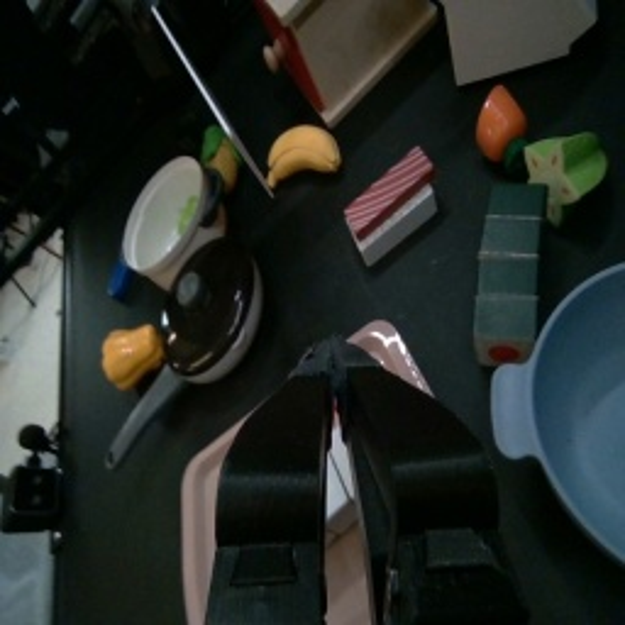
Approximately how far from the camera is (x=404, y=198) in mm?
319

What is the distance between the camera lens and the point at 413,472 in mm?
73

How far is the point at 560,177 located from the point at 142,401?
1.238ft

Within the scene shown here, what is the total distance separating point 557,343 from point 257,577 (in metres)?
0.208

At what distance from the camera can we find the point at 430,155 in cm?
35.7

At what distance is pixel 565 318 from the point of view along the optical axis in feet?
0.692

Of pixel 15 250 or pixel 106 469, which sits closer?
pixel 106 469

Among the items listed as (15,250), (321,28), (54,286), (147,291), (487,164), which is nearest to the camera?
(487,164)

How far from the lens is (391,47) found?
41.7 cm

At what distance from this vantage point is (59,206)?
0.688m

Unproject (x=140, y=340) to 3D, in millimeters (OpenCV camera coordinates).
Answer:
(-187, 25, 410)

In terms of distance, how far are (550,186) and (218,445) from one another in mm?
303

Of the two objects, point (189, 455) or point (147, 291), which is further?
point (147, 291)

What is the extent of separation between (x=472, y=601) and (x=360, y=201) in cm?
28.8

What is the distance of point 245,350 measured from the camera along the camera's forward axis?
0.354 metres

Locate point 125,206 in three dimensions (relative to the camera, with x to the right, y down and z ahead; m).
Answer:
(-0.300, -0.124, 0.606)

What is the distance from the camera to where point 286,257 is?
39.7 cm

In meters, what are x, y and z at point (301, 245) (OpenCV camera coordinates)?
(-0.013, -0.050, 0.394)

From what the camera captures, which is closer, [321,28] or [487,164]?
[487,164]

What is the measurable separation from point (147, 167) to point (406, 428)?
2.092 ft

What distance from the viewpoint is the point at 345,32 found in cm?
38.8

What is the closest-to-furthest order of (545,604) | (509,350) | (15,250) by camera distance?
(545,604) → (509,350) → (15,250)

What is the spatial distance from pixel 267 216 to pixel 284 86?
0.532 ft
